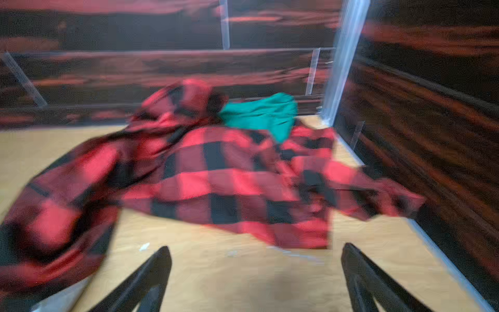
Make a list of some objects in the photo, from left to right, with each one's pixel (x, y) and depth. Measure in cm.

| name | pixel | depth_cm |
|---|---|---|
| red black plaid shirt | [172, 160] | 26.9 |
| teal cloth | [276, 114] | 41.1 |

